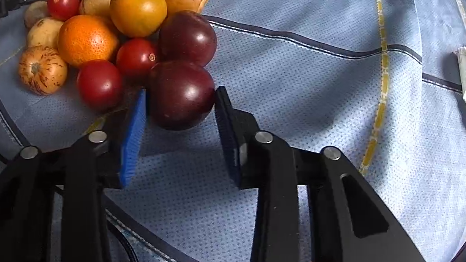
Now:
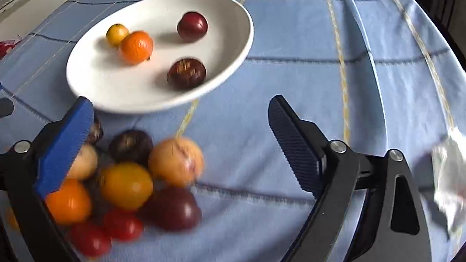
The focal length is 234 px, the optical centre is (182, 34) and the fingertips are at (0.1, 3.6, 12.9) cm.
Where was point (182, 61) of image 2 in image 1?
out of view
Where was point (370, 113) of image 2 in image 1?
out of view
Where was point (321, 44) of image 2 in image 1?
out of view
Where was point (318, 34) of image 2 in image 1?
out of view
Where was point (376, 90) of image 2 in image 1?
out of view
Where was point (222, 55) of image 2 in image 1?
out of view
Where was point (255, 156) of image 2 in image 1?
[298, 2]
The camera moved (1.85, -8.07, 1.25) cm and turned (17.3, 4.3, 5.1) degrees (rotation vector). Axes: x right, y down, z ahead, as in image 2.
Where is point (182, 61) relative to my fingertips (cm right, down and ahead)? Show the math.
In image 1: out of view, so can't triangulate
Depth by eye ≈ 25.4 cm
Right of the camera = (x - centre x) × depth / focal length = (182 - 182) × 25.4 / 234 = 0.0 cm
Down from the camera = (y - centre y) × depth / focal length = (61 - 34) × 25.4 / 234 = 2.9 cm
Offset = (right, down, depth) - fingertips = (0.0, 2.9, 25.4) - (0.1, 3.6, 12.9) = (-0.1, -0.7, 12.5) cm
Would the fingertips close on that exact spot? no
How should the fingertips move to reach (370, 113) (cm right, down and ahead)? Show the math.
In image 1: out of view, so can't triangulate
Depth by eye ≈ 15.2 cm
Right of the camera ≈ 17.2 cm
Down from the camera ≈ 7.3 cm
Offset = (right, down, depth) - fingertips = (17.2, 7.3, 15.2) - (0.1, 3.6, 12.9) = (17.1, 3.7, 2.3) cm
Would the fingertips close on that exact spot? no
